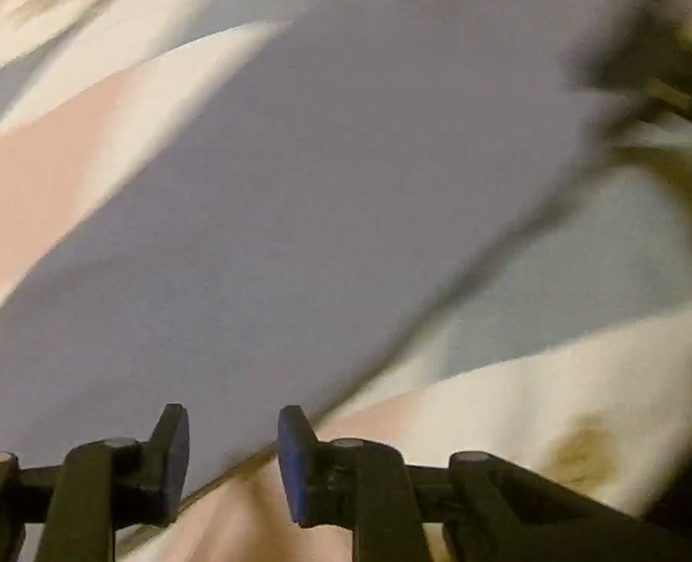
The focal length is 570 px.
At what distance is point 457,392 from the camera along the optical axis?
0.203 meters

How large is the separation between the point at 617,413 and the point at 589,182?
0.312ft

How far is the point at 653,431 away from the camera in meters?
0.195

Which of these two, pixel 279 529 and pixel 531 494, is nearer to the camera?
pixel 531 494

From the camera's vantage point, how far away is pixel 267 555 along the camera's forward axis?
191mm

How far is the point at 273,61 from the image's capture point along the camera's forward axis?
11.09 inches

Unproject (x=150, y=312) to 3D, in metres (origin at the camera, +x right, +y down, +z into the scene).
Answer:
(-0.086, 0.014, 0.241)

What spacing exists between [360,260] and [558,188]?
0.290ft

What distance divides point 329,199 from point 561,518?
0.183 metres

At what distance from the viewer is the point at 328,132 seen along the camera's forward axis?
10.13 inches

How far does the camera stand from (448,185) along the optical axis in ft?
0.766

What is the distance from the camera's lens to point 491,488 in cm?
8.7

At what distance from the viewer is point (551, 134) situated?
9.14 inches

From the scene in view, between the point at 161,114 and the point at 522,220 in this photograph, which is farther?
the point at 161,114

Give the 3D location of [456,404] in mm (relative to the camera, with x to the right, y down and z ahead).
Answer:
(41, 44, 201)

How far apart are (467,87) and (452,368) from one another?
0.130 meters

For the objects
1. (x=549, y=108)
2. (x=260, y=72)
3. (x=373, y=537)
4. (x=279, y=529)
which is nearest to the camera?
(x=373, y=537)

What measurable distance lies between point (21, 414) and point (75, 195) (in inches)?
4.70

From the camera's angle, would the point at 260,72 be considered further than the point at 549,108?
Yes

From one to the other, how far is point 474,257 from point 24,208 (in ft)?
0.792

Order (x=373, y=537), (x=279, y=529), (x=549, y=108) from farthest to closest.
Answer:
(x=549, y=108), (x=279, y=529), (x=373, y=537)

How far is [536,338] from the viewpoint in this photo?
0.207m

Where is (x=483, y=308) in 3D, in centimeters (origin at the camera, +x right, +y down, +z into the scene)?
(5.3, 1.0, 21.4)
